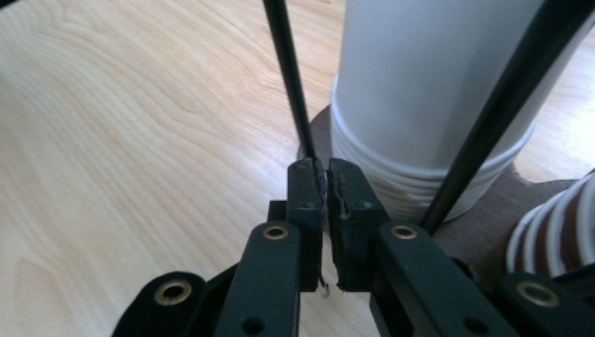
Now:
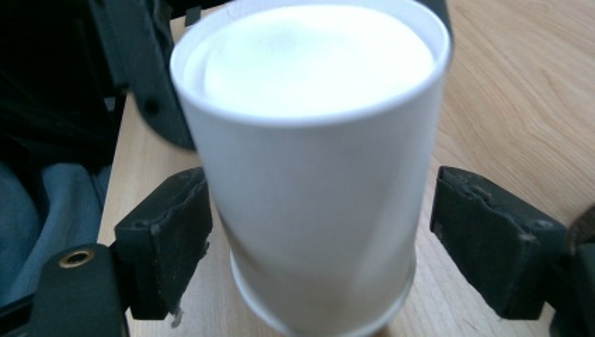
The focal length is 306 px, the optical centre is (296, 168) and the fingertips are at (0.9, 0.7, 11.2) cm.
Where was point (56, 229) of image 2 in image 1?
out of view
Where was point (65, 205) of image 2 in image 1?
out of view
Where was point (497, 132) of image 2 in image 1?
[236, 94]
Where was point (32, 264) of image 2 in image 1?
out of view
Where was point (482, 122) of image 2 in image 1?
[222, 89]
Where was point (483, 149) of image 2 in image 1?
[228, 115]
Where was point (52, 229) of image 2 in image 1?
out of view
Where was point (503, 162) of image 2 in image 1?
[245, 119]
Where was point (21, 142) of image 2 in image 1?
out of view
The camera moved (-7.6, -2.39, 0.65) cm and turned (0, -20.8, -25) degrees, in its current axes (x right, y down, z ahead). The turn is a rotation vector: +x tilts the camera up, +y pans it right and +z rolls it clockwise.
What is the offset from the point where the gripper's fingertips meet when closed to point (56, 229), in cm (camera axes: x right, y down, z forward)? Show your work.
Match in image 1: out of view, so can't triangulate
Depth by eye: about 20.5 cm
Right of the camera: about -16.3 cm
Down from the camera: about 4.2 cm
Offset = (right, down, depth) - fingertips = (-16.3, 4.2, 20.5) - (0.9, 0.7, 11.2) = (-17.2, 3.5, 9.3) cm
Between the fingers? no
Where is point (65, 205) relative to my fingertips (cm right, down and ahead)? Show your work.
Match in image 1: out of view, so can't triangulate
Depth by eye: about 22.4 cm
Right of the camera: about -17.1 cm
Down from the camera: about 2.8 cm
Offset = (right, down, depth) - fingertips = (-17.1, 2.8, 22.4) - (0.9, 0.7, 11.2) = (-18.0, 2.1, 11.2) cm
Between the fingers? no
